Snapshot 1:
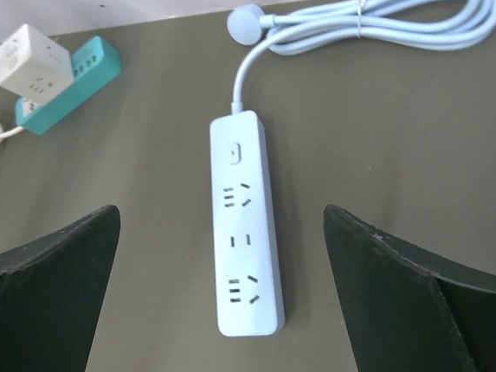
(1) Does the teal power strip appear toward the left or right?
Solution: left
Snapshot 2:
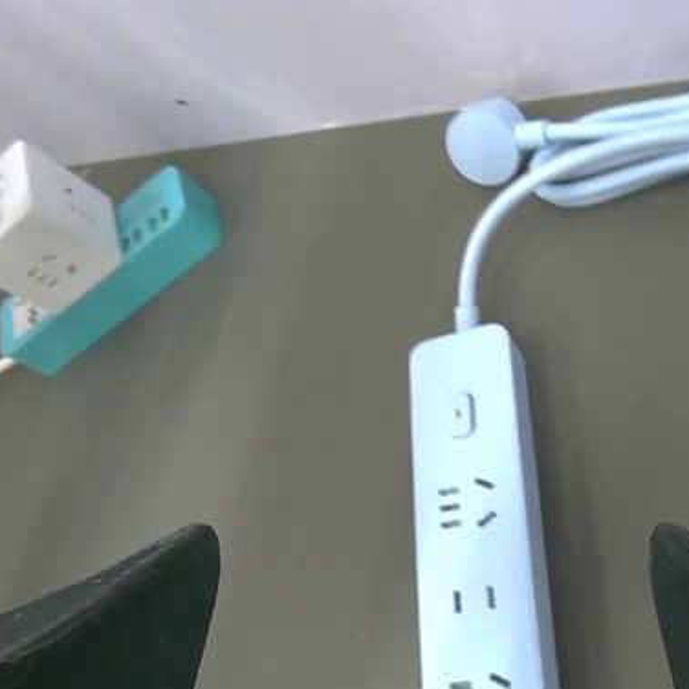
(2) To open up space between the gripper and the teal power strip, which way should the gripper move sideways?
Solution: right
